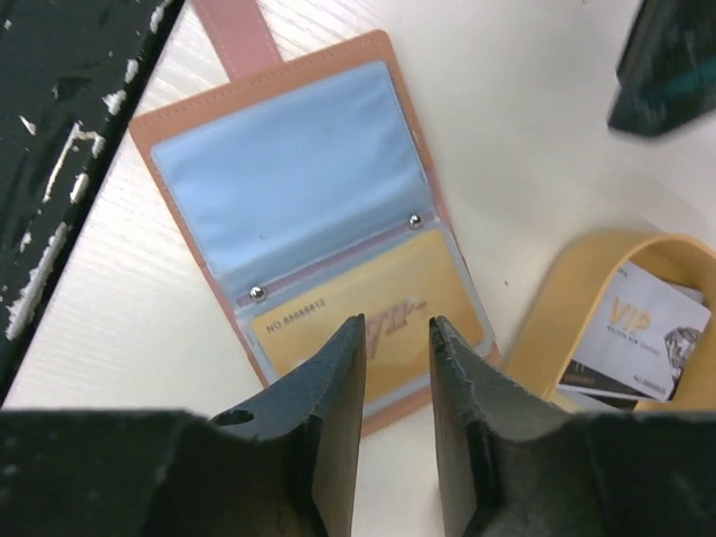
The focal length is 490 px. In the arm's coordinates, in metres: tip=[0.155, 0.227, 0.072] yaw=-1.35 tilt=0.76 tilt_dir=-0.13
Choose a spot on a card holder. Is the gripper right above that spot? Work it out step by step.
Card holder: at (286, 157)
Spot straight below the gripper: (355, 285)
Offset right in the picture ≈ -0.026 m
Offset up in the picture ≈ 0.053 m
Picture right, in the arm's axes = (cos(yaw), sin(yaw)) = (cos(-1.35), sin(-1.35)) = (0.219, -0.976)
Picture up, in the arm's axes = (-sin(yaw), cos(yaw)) = (0.976, 0.219)
Move = offset right × picture right + offset up × picture up = -0.026 × (0.219, -0.976) + 0.053 × (0.976, 0.219) = (0.046, 0.037) m
New position = tip + move = (0.155, 0.227) + (0.046, 0.037) = (0.201, 0.264) m
Distance to move = √(0.046² + 0.037²) = 0.059 m
Lined up (within 0.02 m)? 0.059 ≥ 0.02, so no
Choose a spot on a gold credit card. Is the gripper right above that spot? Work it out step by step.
Gold credit card: at (402, 288)
Spot straight below the gripper: (355, 285)
Offset right in the picture ≈ 0.019 m
Offset up in the picture ≈ -0.001 m
Picture right, in the arm's axes = (cos(yaw), sin(yaw)) = (cos(-1.35), sin(-1.35)) = (0.219, -0.976)
Picture up, in the arm's axes = (-sin(yaw), cos(yaw)) = (0.976, 0.219)
Move = offset right × picture right + offset up × picture up = 0.019 × (0.219, -0.976) + (-0.001) × (0.976, 0.219) = (0.003, -0.019) m
New position = tip + move = (0.155, 0.227) + (0.003, -0.019) = (0.158, 0.208) m
Distance to move = √(0.003² + (-0.019)²) = 0.019 m
Lined up (within 0.02 m)? 0.019 < 0.02, so yes
